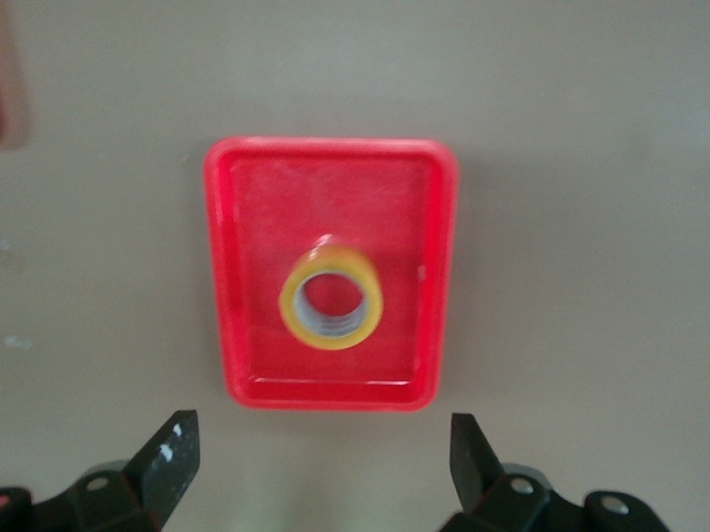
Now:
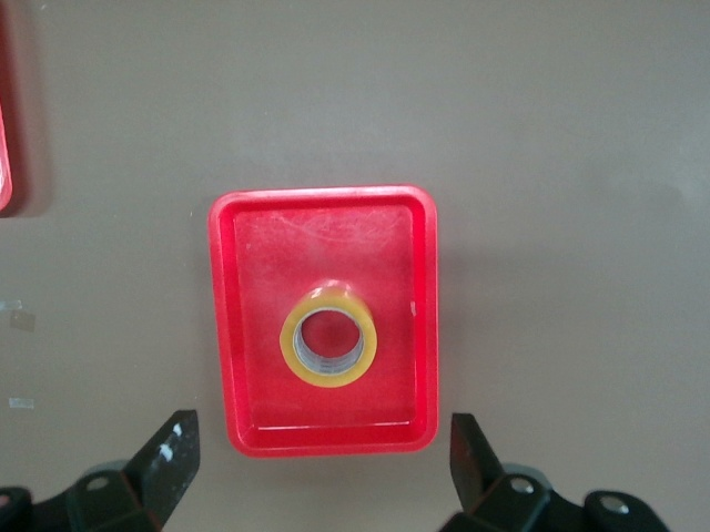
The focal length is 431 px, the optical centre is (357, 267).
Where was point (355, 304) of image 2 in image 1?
[361, 267]
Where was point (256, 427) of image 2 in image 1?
[255, 378]
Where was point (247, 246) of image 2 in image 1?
[247, 197]
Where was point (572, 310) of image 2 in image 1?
[591, 284]
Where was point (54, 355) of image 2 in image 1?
[47, 298]
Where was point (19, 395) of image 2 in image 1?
[15, 335]
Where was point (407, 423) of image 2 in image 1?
[407, 384]
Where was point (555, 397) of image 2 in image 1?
[559, 368]
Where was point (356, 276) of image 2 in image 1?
[364, 235]
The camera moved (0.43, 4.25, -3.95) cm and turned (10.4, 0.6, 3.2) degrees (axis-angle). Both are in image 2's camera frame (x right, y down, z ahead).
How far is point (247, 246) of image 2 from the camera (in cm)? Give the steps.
In image 1: (247, 197)
Lens distortion: small
With the camera's turn undone = (247, 197) rotated by (-10.4, -0.6, -3.2) degrees = (242, 282)
Parallax in y = 282 - 246 = 36 px
Pixels from centre = 282 - 267 = 15 px
Depth = (focal length * move down - pixels from centre * move ahead) / parallax = (431 * 4.25 - 15 * (-3.95)) / 36 = (1831.75 - (-59.25)) / 36 = 1891 / 36 = 52.5 cm
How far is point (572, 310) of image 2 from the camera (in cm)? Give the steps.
In image 1: (591, 284)
Lens distortion: small
With the camera's turn undone = (591, 284) rotated by (-10.4, -0.6, -3.2) degrees = (593, 350)
Parallax in y = 350 - 310 = 40 px
Pixels from centre = 350 - 267 = 83 px
Depth = (focal length * move down - pixels from centre * move ahead) / parallax = (431 * 4.25 - 83 * (-3.95)) / 40 = (1831.75 - (-327.85)) / 40 = 2159.6 / 40 = 54.0 cm
